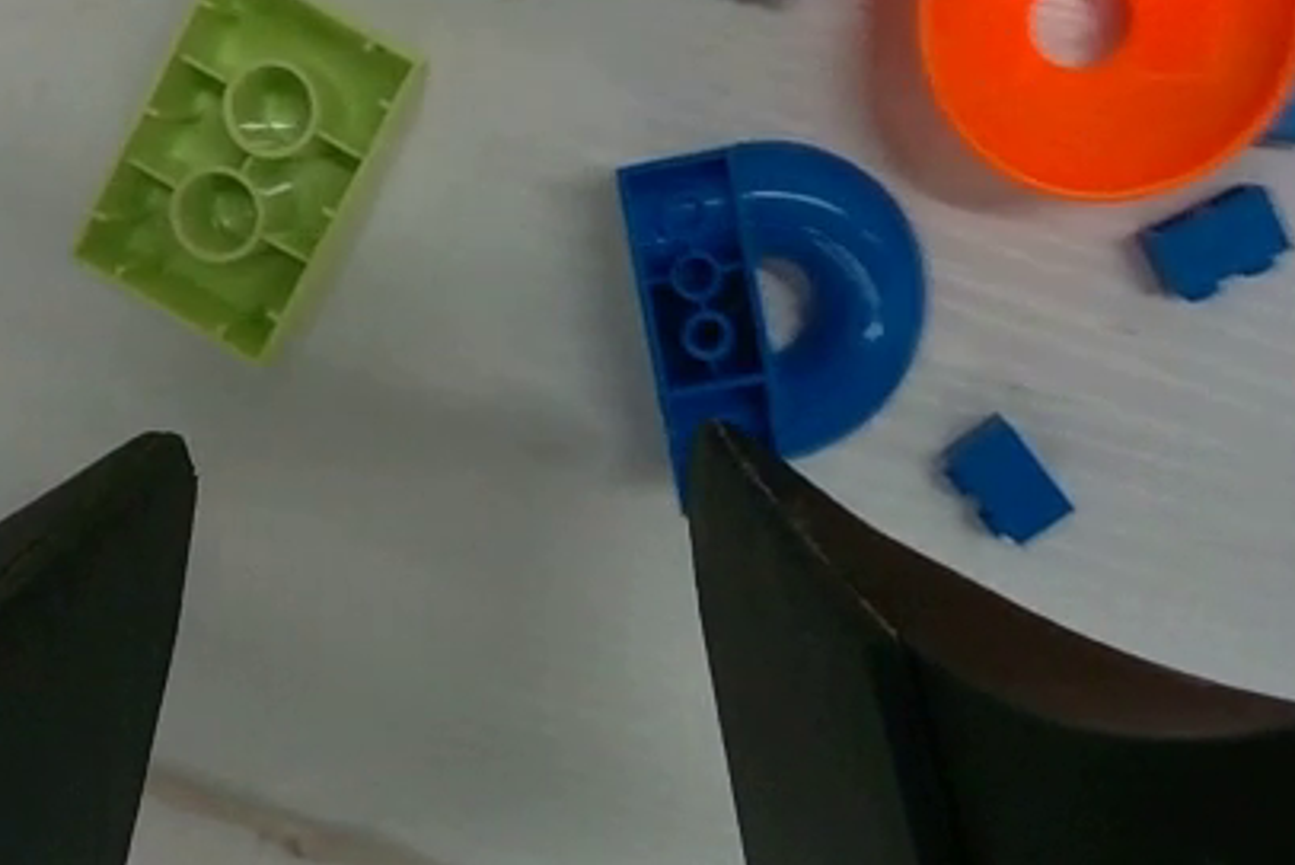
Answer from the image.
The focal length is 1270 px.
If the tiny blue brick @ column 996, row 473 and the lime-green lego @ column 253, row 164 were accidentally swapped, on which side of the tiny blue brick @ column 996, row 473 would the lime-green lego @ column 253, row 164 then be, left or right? right
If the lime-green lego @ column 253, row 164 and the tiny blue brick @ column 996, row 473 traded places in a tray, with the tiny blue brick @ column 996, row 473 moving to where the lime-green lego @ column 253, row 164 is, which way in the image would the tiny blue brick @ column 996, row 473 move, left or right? left
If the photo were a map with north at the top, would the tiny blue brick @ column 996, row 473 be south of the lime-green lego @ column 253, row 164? yes
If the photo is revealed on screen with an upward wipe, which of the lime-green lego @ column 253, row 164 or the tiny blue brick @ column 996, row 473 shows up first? the tiny blue brick
